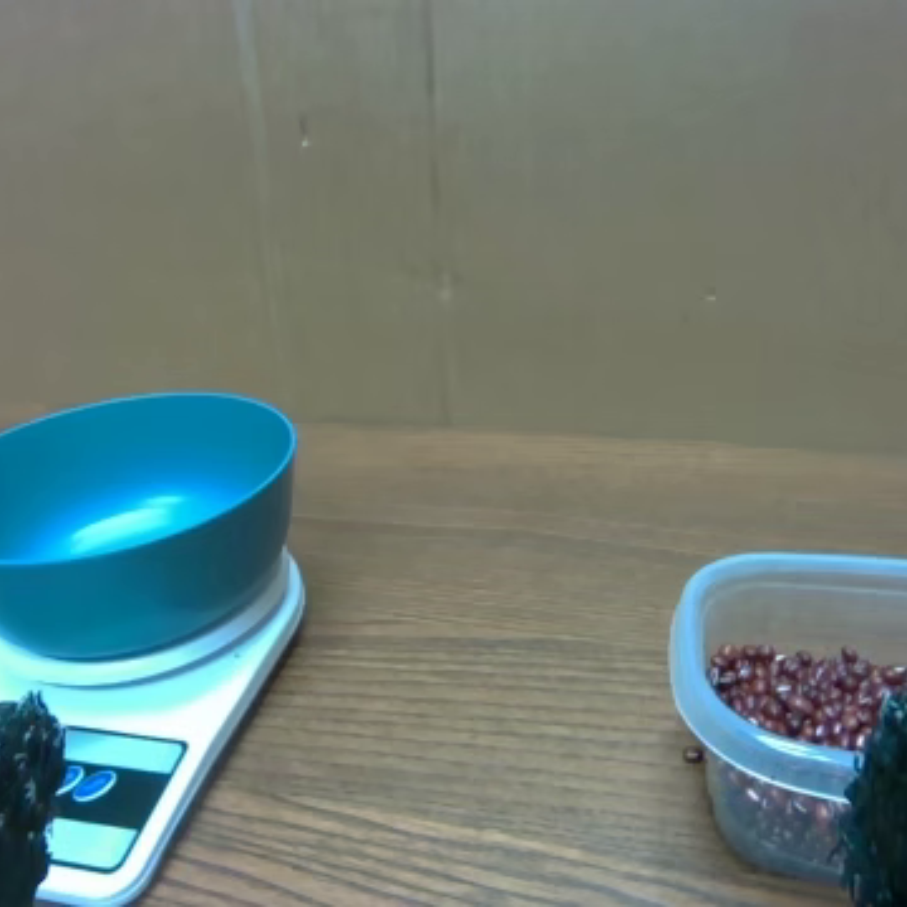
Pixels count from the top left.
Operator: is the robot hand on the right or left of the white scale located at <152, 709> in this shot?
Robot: right
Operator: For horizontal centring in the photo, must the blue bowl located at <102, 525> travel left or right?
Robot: right
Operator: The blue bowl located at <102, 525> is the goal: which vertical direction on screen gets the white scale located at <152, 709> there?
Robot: up
